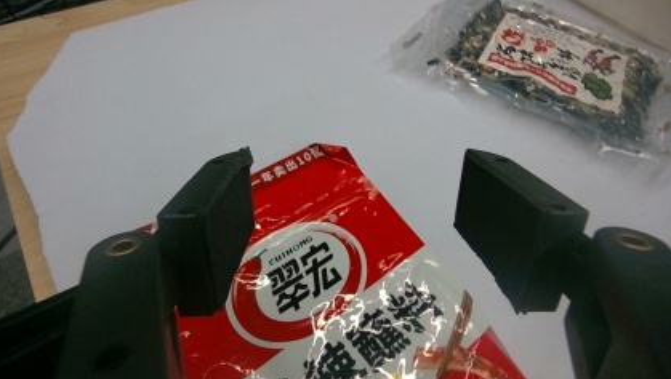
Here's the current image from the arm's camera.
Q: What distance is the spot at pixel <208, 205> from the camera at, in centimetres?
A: 7.7 centimetres.
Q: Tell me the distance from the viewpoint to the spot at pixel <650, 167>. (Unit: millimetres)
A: 275 millimetres.
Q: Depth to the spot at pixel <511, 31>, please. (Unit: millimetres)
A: 335 millimetres.
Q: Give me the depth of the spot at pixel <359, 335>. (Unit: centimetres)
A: 18.5 centimetres.
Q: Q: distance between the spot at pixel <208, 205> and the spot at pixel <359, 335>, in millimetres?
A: 138 millimetres.
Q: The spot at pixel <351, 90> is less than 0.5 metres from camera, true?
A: Yes.
